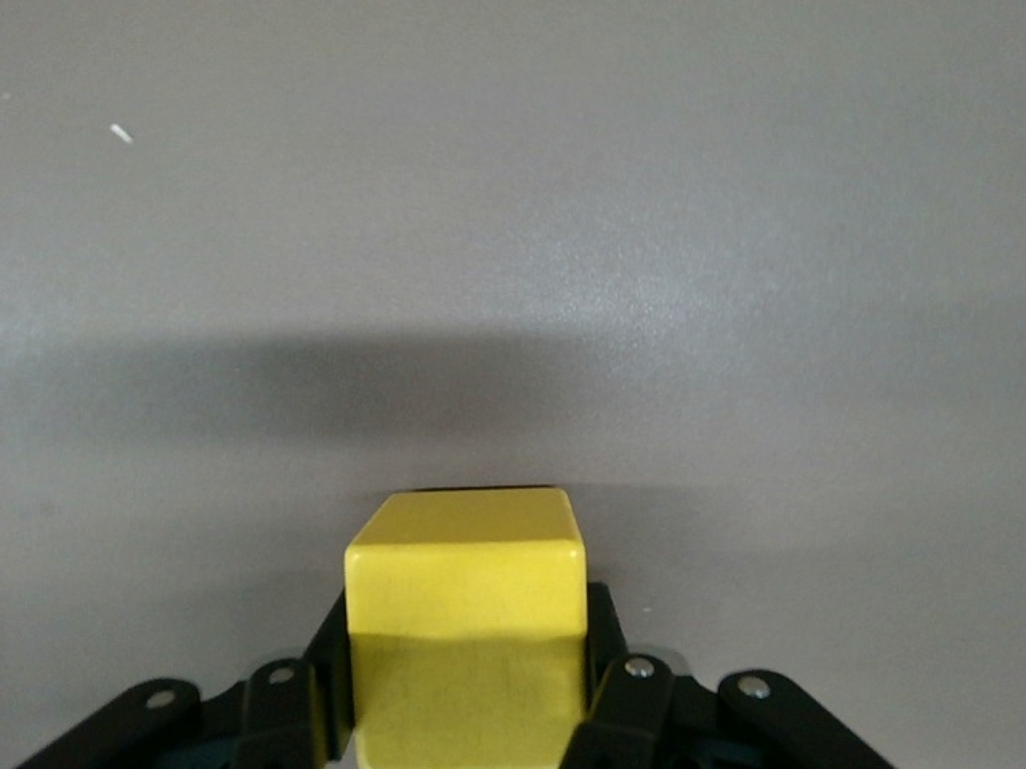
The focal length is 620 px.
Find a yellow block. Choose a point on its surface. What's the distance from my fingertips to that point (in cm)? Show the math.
Where the fingertips would meet: at (476, 612), depth ≈ 16.4 cm
Yellow block: at (465, 580), depth ≈ 12.8 cm
Forward = object depth − fingertip depth = 12.8 − 16.4 = -3.6 cm
Right of the fingertips ≈ 0.0 cm
Down from the fingertips ≈ -2.0 cm
Distance = √(forward² + right² + down²) = √((-3.6)² + 0.0² + (-2.0)²) = 4.1 cm
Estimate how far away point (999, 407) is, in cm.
17.5
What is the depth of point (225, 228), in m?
0.170
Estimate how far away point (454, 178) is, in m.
0.169
